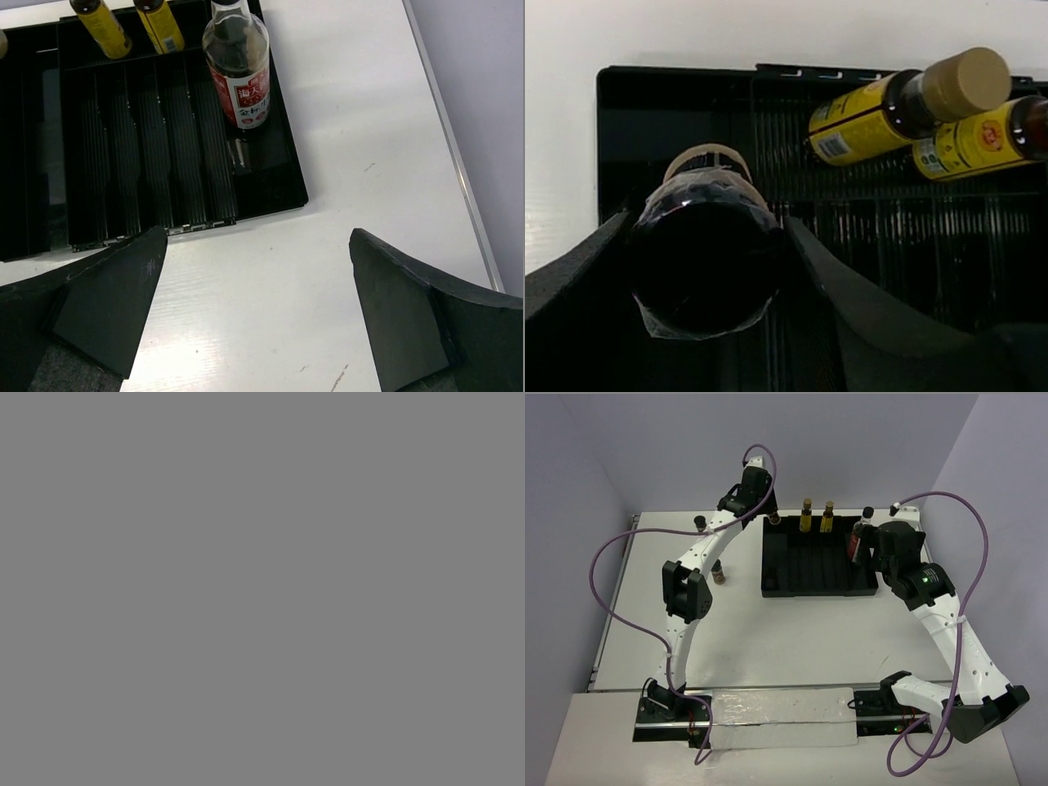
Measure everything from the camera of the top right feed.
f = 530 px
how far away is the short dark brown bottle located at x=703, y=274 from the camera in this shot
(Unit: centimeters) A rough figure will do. Roughly 13 cm.
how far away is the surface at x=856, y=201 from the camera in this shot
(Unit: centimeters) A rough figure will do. Roughly 36 cm.
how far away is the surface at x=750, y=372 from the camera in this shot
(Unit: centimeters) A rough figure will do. Roughly 33 cm.
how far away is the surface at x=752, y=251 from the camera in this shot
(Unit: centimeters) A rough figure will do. Roughly 13 cm.
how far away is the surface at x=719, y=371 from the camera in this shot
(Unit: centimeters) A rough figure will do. Roughly 33 cm.
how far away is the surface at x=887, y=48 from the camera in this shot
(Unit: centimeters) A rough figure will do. Roughly 39 cm.
